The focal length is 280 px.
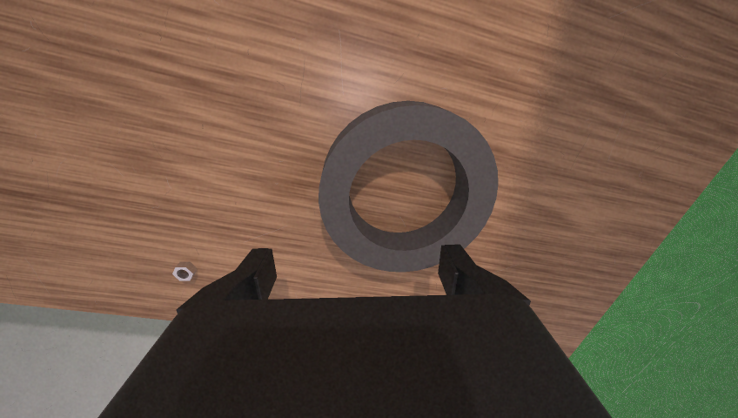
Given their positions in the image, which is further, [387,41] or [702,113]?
[702,113]

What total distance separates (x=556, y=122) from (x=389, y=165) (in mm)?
113

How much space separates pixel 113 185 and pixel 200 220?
55mm

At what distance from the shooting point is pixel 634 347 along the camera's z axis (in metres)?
1.83

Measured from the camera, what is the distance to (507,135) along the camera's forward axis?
0.19 meters

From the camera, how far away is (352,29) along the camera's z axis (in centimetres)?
15.6

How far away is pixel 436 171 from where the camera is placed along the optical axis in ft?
0.65

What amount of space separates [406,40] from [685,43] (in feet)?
0.56

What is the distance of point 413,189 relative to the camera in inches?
7.94

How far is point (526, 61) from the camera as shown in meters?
0.17

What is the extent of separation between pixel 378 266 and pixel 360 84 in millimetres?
119

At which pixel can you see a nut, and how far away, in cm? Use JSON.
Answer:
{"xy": [184, 274], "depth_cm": 21.6}

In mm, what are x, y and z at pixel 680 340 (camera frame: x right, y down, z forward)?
(2016, 846, 1834)

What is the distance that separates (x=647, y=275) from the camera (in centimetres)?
155.4

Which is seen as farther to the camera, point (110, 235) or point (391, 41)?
point (110, 235)

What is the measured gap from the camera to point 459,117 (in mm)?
158

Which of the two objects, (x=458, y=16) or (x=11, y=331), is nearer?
(x=458, y=16)

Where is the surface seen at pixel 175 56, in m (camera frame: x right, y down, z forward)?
(-0.106, -0.084, 0.156)
